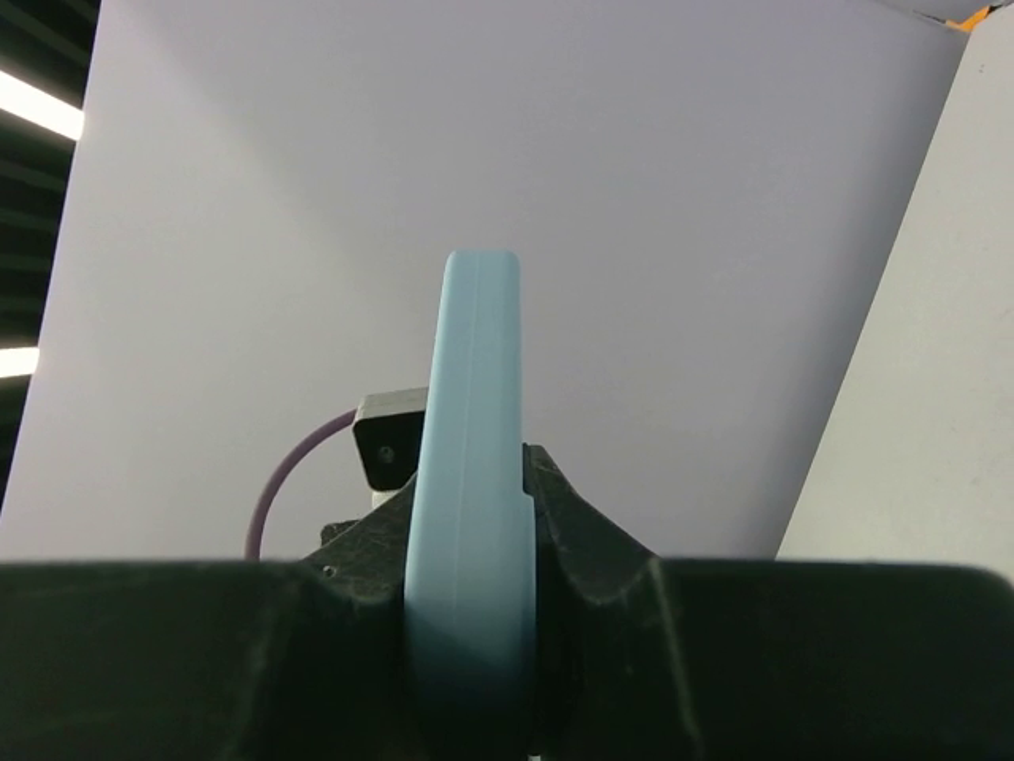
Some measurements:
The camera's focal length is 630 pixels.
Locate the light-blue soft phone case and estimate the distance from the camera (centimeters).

(472, 476), 8.4 centimeters

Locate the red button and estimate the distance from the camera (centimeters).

Not found

